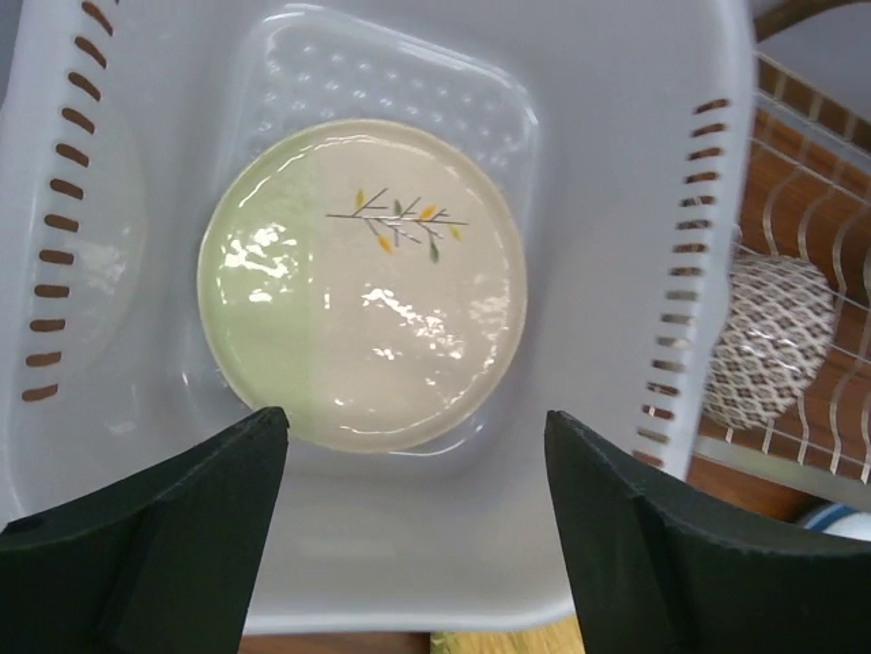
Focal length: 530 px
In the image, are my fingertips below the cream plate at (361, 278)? Yep.
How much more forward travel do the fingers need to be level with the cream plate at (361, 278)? 0.178m.
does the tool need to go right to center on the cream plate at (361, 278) Nope.
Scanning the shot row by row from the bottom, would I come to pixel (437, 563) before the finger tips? Yep.
